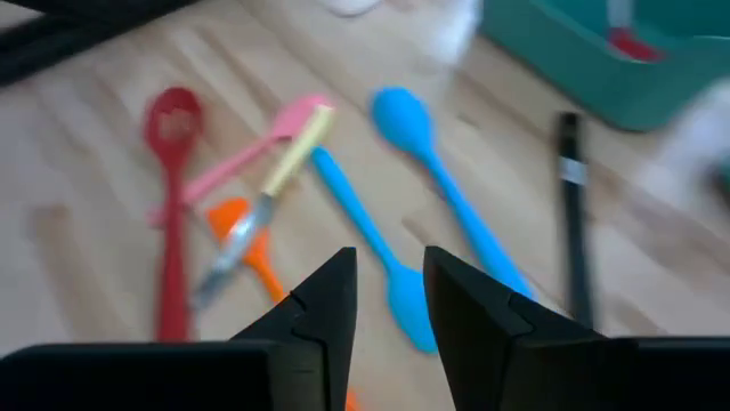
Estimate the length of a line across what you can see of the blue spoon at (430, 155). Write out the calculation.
Physical size ≈ 21.8 cm
Endpoints: (381, 91), (518, 271)
Size in pixels = √((518 - 381)² + (271 - 91)²) = 226 px
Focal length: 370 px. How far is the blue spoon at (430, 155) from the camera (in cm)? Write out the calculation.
Depth = focal length · physical size / size in pixels = 370 · 21.8 / 226 = 35.7 cm
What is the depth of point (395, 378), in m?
0.273
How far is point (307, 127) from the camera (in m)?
0.372
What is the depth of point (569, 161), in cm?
34.4
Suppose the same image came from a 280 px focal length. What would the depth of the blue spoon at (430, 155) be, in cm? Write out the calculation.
Depth = focal length · physical size / size in pixels = 280 · 21.8 / 226 = 27.0 cm
